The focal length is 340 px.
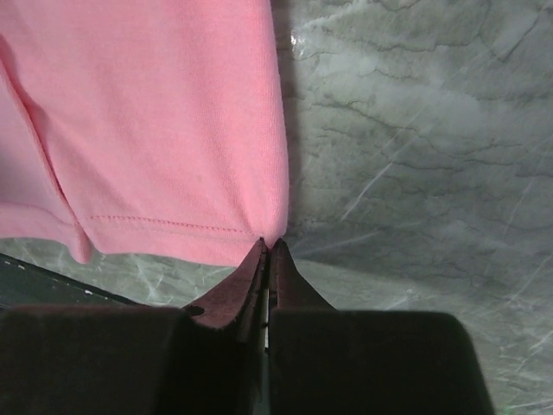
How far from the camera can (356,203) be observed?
12.6cm

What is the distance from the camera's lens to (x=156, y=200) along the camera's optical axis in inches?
5.89

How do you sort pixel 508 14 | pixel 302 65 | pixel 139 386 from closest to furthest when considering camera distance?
pixel 139 386 → pixel 508 14 → pixel 302 65

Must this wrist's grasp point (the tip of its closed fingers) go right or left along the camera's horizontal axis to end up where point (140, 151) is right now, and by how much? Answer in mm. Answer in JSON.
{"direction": "left", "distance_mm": 52}

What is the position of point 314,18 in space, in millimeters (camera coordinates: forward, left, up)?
(91, -9, 51)

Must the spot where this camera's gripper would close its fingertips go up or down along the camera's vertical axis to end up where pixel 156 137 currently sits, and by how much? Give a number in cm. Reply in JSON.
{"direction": "up", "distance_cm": 4.4}

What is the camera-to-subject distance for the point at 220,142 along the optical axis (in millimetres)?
122

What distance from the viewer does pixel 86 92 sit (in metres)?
0.12

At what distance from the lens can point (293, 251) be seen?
151 mm

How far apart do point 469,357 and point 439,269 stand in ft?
0.37

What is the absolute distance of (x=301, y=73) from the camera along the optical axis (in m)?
0.10

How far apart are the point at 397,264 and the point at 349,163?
0.167 feet

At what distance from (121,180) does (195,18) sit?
8.1 centimetres

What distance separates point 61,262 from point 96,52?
0.15m

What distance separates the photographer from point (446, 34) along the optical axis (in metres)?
0.09

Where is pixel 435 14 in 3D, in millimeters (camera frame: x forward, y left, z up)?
(84, -38, 48)

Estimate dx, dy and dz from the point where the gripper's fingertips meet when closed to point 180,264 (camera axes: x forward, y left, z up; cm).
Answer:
(3.1, 5.0, -1.2)

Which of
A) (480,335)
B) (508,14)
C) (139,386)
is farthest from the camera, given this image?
(480,335)

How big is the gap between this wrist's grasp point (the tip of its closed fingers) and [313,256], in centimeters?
1.9

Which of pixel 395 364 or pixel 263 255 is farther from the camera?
pixel 263 255

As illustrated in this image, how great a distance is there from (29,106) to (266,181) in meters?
0.10

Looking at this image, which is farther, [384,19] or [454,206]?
[454,206]

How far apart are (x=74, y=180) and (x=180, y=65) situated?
0.285ft

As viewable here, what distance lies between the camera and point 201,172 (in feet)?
0.44

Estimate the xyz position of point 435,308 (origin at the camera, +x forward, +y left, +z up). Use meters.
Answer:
(0.149, -0.067, -0.045)

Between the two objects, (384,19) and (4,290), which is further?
(4,290)

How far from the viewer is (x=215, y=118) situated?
11.7cm
